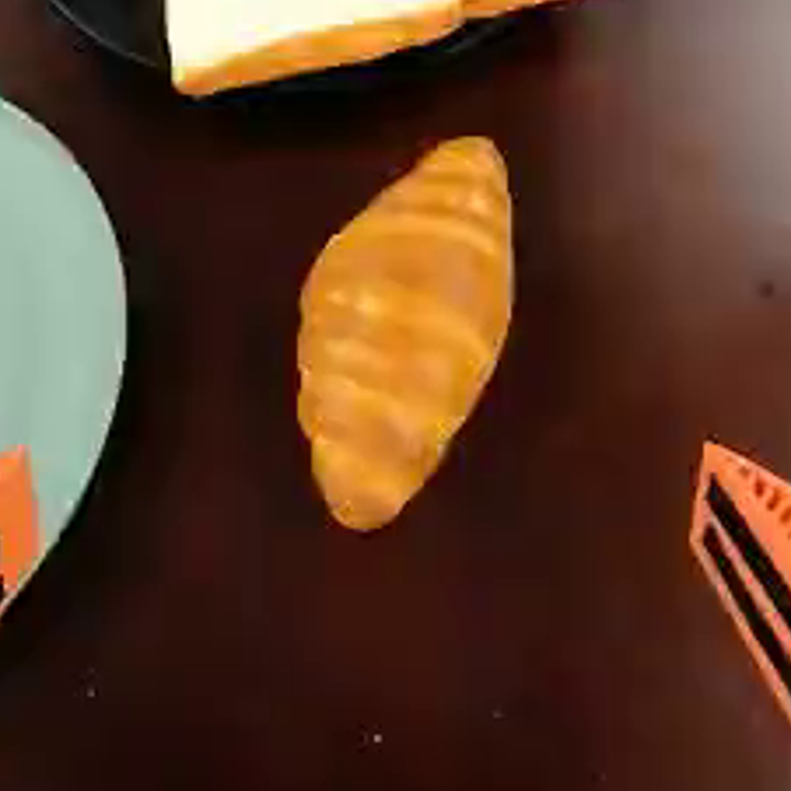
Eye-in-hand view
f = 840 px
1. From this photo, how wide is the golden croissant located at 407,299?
Roughly 2.5 inches.
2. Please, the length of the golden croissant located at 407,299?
Around 4.7 inches, longest side.
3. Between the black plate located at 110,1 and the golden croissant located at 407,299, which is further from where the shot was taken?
That would be the black plate.
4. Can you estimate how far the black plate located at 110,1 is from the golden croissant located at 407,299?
Best guess: 8.0 inches.
